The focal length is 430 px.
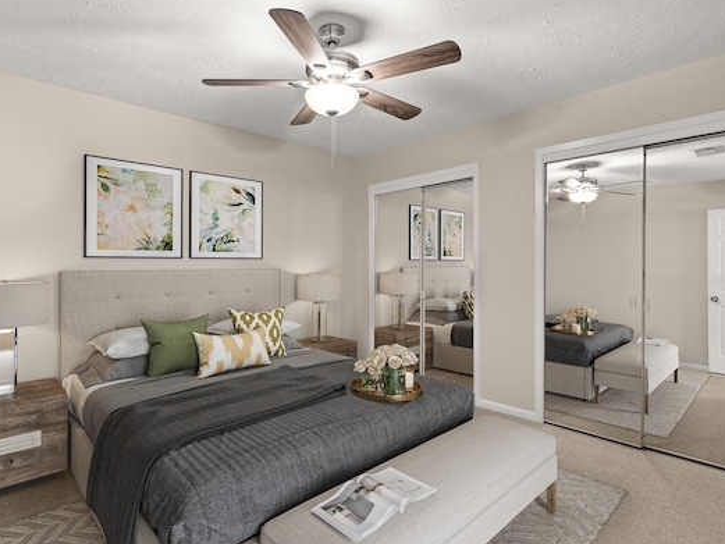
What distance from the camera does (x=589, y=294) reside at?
138 inches

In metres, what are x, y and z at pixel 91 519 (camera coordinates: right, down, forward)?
(-1.43, 1.31, 2.25)

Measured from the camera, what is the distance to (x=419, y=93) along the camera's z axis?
3282 mm

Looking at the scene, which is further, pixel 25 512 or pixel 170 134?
pixel 170 134

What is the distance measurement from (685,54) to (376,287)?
324 cm

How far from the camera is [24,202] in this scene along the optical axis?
287cm

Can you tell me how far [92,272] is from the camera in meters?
3.12

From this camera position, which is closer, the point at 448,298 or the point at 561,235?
the point at 561,235

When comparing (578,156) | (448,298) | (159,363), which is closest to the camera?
(159,363)

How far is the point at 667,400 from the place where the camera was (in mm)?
3191

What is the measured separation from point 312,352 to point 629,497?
231 cm

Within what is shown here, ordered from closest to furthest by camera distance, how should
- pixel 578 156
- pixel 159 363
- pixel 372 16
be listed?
pixel 372 16
pixel 159 363
pixel 578 156

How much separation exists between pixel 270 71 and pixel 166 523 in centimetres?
257

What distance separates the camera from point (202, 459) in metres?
1.71

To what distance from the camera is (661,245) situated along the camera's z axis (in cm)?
317

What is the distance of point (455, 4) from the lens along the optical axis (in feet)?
7.12

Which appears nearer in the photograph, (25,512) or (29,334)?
(25,512)

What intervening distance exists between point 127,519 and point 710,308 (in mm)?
3639

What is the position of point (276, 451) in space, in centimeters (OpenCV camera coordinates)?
(-36, 74, 179)

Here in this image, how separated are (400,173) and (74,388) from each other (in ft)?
11.5

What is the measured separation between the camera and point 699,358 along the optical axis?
3.13m

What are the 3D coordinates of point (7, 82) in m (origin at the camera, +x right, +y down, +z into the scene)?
(-2.38, -1.27, 2.78)

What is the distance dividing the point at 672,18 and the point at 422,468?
8.63 ft
